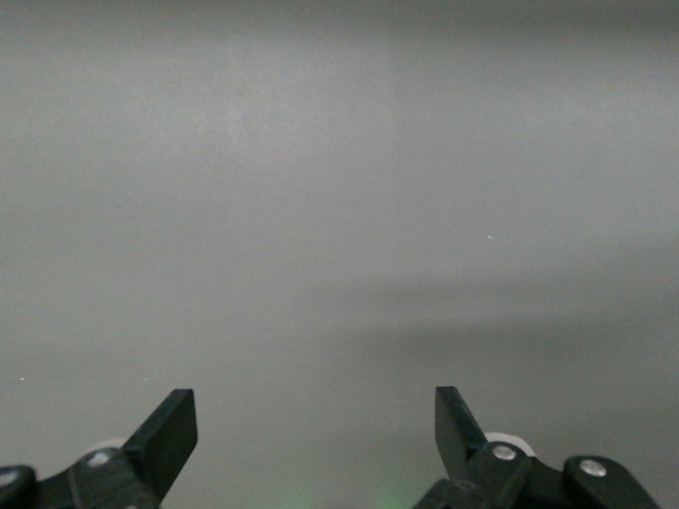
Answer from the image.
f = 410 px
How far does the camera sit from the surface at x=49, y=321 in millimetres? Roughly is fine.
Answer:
601
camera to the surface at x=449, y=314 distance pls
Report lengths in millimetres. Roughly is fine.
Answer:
602
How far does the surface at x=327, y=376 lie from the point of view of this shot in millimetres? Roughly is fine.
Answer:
619
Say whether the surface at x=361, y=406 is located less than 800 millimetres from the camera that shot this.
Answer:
Yes
